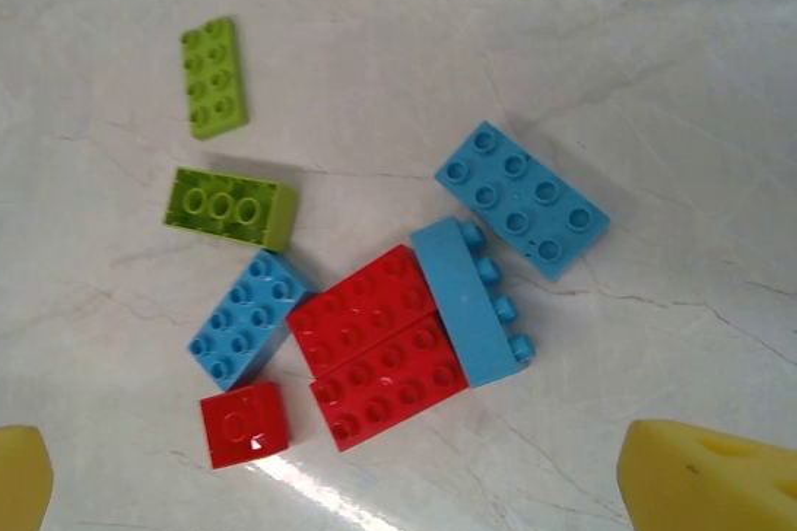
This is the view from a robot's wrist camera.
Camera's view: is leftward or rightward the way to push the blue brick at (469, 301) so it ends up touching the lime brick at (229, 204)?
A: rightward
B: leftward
B
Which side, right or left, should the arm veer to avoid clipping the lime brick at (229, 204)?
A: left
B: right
B
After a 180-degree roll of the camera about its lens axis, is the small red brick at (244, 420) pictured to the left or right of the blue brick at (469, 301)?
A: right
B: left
A
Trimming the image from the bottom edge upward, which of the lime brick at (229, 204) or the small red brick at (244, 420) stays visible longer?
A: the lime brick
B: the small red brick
A
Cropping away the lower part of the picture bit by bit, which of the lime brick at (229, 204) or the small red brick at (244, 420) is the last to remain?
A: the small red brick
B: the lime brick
B
